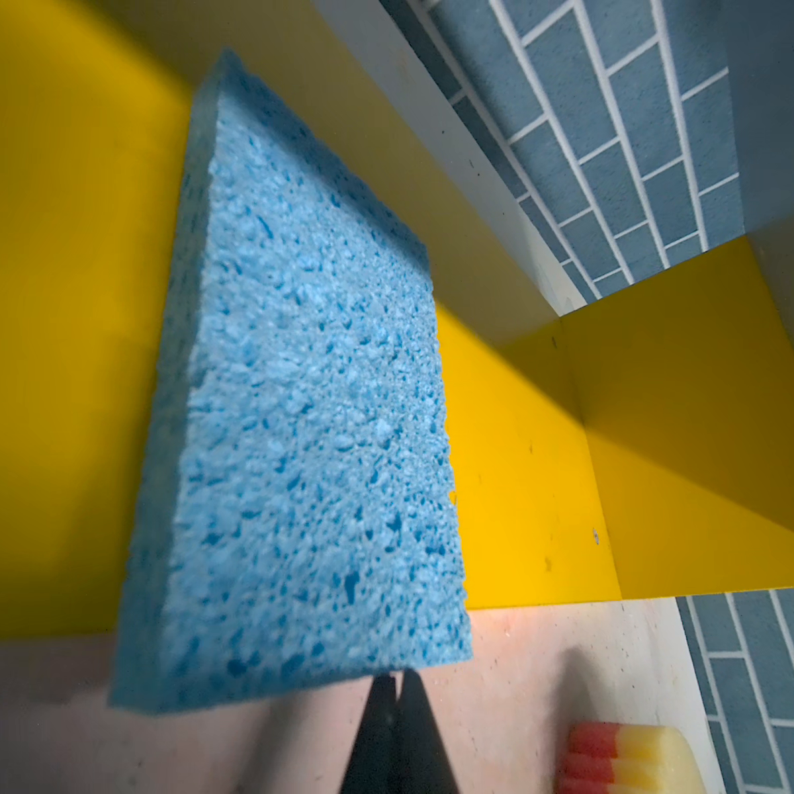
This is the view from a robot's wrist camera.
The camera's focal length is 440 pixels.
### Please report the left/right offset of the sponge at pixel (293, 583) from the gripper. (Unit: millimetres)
That's 15 millimetres to the left.

